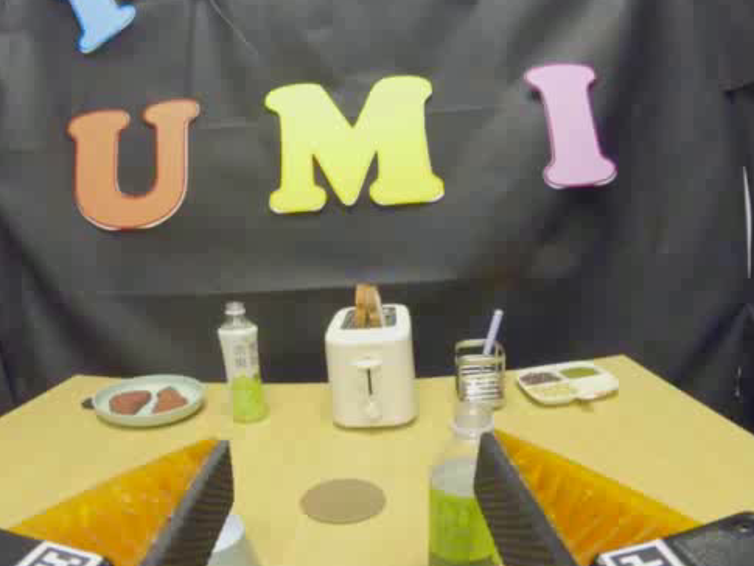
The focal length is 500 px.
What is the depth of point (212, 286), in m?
0.971
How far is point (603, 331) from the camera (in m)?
0.914
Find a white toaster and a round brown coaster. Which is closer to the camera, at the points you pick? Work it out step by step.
White toaster: at (369, 350), depth ≈ 67.6 cm
Round brown coaster: at (341, 503), depth ≈ 46.8 cm
Comparison: 46.8 < 67.6
Answer: round brown coaster
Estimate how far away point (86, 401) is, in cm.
75.7
